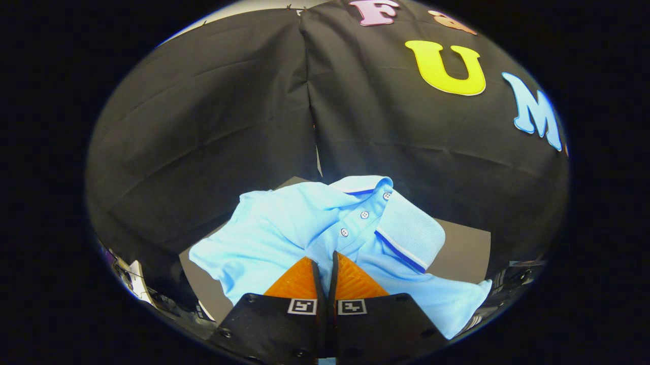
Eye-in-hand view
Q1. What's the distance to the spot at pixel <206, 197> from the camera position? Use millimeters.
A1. 531mm.

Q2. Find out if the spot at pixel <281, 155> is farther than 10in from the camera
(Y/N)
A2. Y.

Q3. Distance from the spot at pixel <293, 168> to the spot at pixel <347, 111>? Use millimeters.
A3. 373mm.

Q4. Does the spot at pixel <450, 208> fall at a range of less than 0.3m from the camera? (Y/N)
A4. N.

